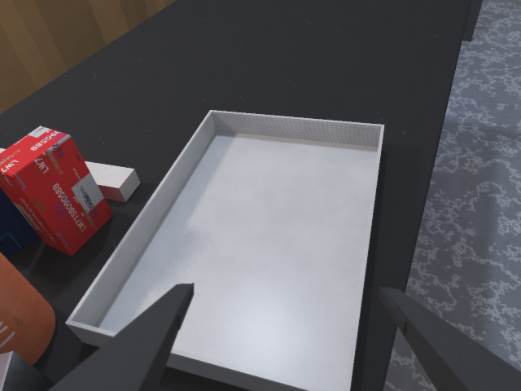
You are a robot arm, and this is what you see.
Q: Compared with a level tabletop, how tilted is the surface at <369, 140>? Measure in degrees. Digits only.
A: 90
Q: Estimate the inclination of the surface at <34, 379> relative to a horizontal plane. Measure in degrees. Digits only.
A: 90
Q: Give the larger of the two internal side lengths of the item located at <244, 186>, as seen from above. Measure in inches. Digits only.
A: 9.4
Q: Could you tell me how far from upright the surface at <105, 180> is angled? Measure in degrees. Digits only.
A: 90
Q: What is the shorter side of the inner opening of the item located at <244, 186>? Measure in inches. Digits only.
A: 6.7
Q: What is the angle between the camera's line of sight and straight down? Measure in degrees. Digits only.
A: 45
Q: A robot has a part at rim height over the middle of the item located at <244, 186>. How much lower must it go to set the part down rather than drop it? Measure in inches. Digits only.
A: 1.0
